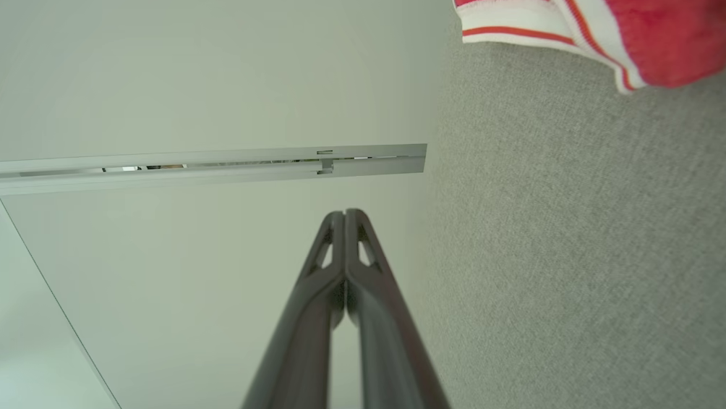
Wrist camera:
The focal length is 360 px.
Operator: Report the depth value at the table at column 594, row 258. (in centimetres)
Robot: 18.2 centimetres
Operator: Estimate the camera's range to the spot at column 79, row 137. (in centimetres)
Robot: 69.7 centimetres
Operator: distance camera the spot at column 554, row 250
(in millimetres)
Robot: 210 millimetres
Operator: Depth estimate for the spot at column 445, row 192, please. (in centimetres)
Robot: 39.2 centimetres
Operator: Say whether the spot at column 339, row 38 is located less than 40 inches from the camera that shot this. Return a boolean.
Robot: True
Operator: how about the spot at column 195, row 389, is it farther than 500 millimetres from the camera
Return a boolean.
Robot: True
